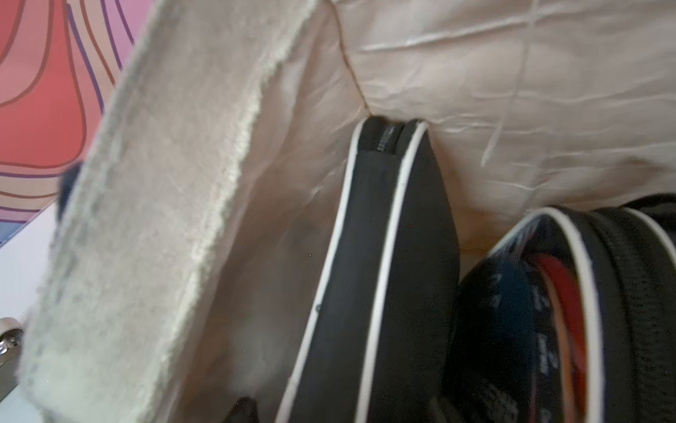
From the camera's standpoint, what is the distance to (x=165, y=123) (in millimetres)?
71

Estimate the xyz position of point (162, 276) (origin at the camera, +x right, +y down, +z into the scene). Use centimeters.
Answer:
(-3.8, 1.3, 7.4)

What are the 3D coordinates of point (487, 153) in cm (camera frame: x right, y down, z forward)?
(6.1, -2.2, 13.7)

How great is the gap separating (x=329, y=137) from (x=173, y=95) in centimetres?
5.8

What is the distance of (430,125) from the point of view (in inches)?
4.99

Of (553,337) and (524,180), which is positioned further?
(524,180)

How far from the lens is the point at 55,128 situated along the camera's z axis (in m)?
0.364

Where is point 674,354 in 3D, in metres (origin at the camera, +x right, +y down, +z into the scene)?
(0.077, 0.030, 0.076)

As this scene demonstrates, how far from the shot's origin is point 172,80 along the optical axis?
70 millimetres

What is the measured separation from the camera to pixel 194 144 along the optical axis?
0.242 feet

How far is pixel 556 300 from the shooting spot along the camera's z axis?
9.3 cm

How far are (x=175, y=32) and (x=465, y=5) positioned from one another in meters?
0.071

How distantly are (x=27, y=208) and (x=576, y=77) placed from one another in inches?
19.81

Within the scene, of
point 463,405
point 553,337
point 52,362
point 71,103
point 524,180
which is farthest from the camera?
point 71,103

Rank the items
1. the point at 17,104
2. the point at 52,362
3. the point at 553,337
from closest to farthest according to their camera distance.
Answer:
the point at 52,362 < the point at 553,337 < the point at 17,104

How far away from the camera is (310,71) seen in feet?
0.314

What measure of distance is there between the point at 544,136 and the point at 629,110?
0.081ft

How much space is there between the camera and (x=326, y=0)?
86 millimetres

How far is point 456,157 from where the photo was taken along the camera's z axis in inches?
5.55

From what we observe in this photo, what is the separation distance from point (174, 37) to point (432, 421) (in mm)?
102

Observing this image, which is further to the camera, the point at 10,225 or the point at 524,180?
the point at 10,225

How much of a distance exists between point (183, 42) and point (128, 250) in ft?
0.135

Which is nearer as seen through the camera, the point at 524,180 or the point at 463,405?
the point at 463,405
